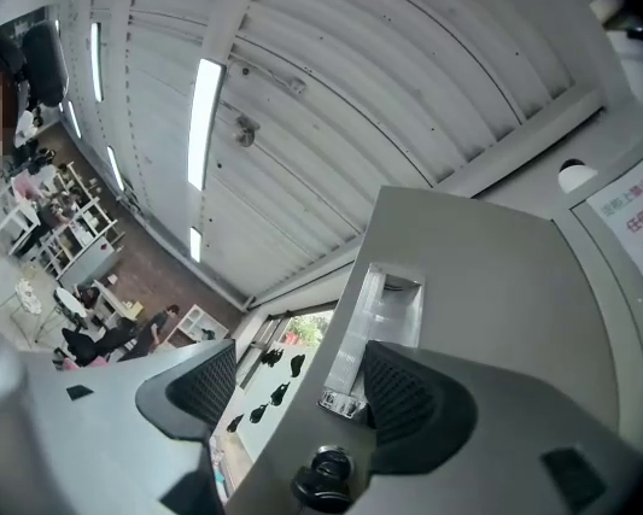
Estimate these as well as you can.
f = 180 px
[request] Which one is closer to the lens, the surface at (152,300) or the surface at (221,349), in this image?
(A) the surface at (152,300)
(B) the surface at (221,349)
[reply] B
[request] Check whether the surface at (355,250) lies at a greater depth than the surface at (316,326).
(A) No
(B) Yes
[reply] A
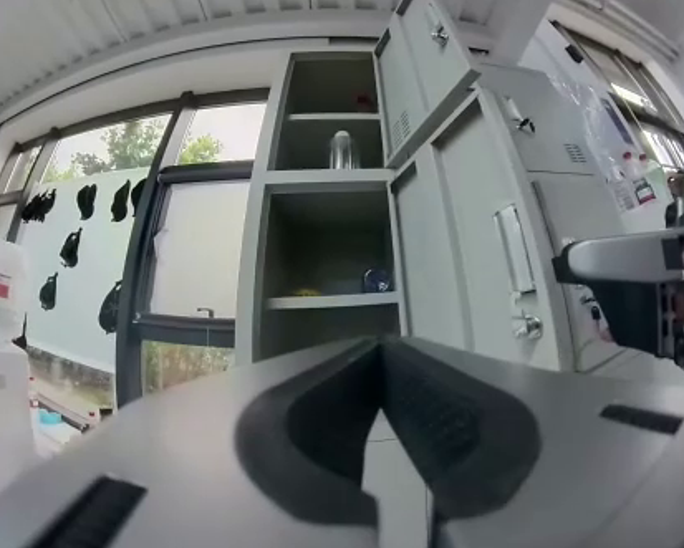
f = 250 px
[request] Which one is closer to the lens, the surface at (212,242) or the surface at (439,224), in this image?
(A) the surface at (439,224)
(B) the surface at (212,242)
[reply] A
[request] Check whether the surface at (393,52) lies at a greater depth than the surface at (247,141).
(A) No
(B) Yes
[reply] A
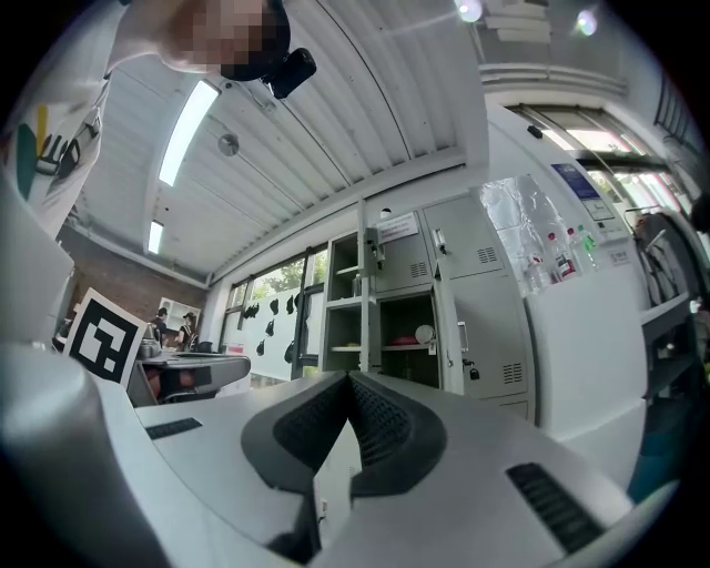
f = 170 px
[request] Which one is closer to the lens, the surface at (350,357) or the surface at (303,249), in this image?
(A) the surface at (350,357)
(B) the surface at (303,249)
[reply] A
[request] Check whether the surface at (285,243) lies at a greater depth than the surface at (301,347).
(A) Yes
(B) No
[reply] A
